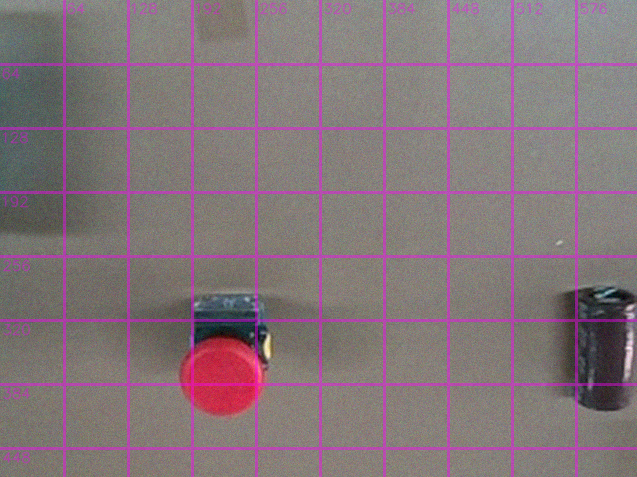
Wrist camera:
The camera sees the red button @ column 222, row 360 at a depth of 0.382 m.
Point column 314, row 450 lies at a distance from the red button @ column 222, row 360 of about 0.121 m.
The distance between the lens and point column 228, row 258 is 0.438 m.
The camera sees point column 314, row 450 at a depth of 0.474 m.
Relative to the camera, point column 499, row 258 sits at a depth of 0.444 m.
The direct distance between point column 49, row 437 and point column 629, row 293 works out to 0.333 m.
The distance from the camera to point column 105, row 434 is 0.466 m.
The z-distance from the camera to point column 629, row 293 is 0.447 m.
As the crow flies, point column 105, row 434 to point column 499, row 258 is 0.243 m.
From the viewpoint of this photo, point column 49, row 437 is 0.465 m away.
